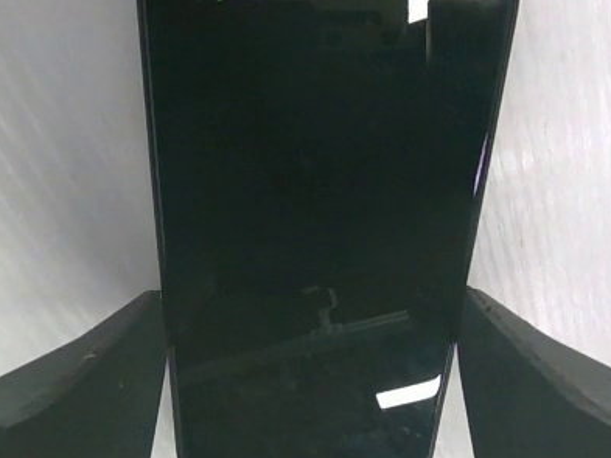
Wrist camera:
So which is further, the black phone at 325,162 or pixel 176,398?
pixel 176,398

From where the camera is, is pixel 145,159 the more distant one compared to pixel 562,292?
no

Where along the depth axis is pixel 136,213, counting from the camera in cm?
14.0 centimeters

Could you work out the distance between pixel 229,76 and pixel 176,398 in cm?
8.5 centimeters

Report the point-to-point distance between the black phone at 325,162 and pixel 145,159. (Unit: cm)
4.0 centimeters

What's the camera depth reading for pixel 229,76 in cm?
12.0 centimeters

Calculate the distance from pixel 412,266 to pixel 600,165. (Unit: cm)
5.0 centimeters

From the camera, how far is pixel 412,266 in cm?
14.0 centimeters

